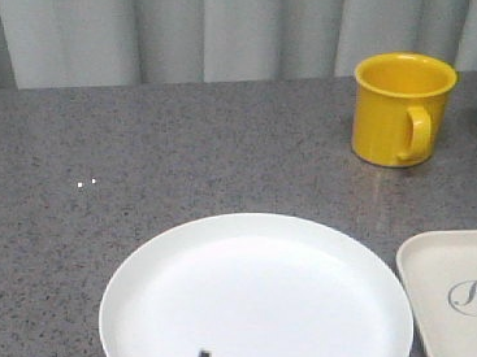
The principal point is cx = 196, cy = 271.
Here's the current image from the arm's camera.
Q1. Relative to the camera, where is the yellow mug? Axes are x right, y down, z forward; units are cm.
A1. (16.2, -10.8, 49.1)

